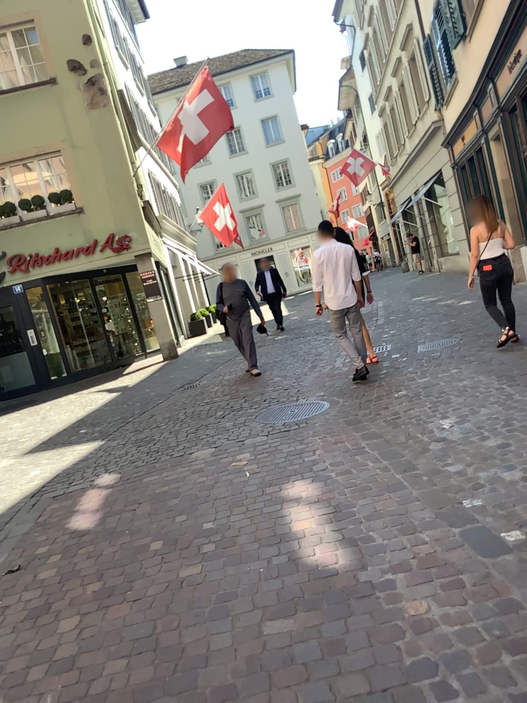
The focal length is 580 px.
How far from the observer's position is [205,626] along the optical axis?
2.35 m

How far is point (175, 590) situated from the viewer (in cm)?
270

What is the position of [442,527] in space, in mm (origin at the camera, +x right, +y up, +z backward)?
(834, -835, -2742)

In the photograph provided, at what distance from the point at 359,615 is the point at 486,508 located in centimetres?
98

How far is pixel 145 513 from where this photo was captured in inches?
150

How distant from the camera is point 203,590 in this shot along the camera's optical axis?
2643 millimetres

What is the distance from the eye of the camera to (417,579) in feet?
7.74

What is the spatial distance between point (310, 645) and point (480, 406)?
280 cm

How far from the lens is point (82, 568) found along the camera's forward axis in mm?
3201

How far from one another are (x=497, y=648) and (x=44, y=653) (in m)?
1.79

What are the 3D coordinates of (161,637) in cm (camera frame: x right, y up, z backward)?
(-41, -116, -235)

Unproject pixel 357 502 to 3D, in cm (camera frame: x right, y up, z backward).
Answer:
(51, -85, -323)

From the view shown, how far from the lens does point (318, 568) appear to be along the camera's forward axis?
8.57 feet

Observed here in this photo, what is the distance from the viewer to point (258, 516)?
3340mm

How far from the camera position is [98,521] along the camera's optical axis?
388 centimetres
